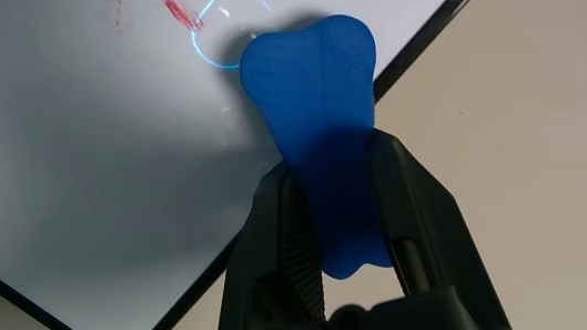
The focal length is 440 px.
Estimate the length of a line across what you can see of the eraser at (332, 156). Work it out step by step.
Actual size ≈ 7.5 cm
Endpoints: (299, 30), (361, 266)
Size in pixels = √((361 - 299)² + (266 - 30)²) = 244 px
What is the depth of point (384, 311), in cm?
6.4
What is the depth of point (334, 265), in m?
0.14
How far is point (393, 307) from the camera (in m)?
0.06
